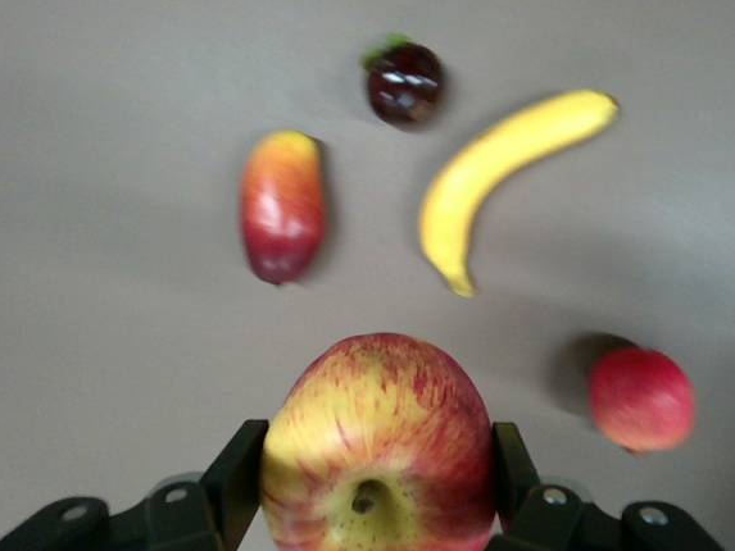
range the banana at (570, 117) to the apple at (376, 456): 31.0 cm.
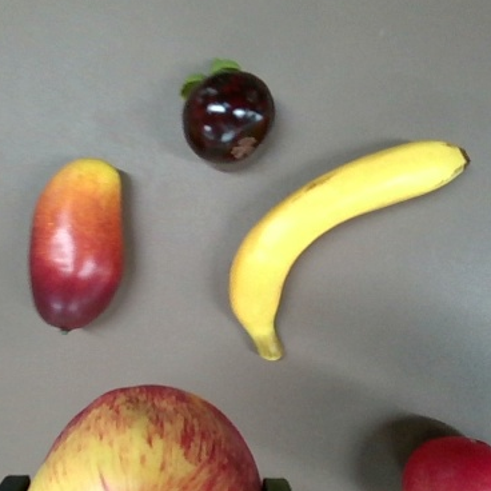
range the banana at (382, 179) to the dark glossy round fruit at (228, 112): 10.7 cm.
